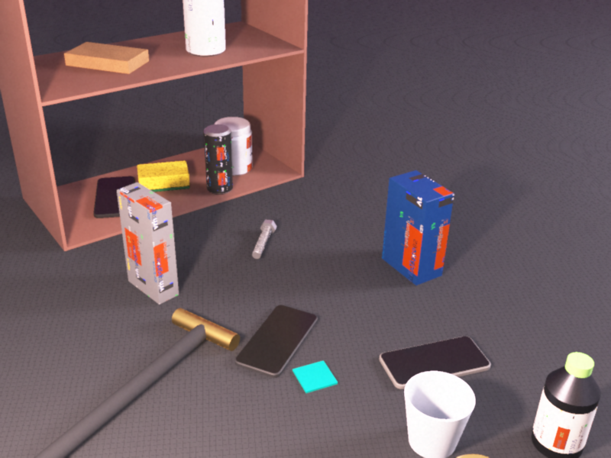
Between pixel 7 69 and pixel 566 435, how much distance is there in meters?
1.040

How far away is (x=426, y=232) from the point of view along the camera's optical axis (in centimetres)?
116.6

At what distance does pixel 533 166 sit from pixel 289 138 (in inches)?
21.66

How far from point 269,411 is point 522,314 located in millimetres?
452

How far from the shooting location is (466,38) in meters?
2.430

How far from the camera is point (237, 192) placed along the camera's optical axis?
1.467 metres

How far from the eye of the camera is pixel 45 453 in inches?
34.08

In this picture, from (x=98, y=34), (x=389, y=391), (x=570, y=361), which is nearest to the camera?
(x=570, y=361)

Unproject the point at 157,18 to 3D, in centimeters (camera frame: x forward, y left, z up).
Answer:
(255.1, 52.1, 74.2)

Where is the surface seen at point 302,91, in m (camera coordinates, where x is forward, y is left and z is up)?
(1.444, 0.005, 0.275)

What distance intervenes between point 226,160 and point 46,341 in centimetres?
51.3

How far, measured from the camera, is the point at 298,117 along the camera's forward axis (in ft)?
4.872

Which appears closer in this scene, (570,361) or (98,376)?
(570,361)

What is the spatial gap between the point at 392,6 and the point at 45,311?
2040mm

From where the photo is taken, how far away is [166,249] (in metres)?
1.120

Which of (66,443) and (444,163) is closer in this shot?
(66,443)

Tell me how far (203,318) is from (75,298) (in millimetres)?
231

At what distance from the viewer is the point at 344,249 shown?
4.290 ft

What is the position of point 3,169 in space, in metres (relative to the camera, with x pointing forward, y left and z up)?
(1.546, 0.645, 0.128)

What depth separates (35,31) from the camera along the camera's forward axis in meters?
2.388

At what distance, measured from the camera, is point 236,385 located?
1.006 meters

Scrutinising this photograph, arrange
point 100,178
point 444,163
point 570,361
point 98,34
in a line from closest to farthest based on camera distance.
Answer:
point 570,361 → point 100,178 → point 444,163 → point 98,34
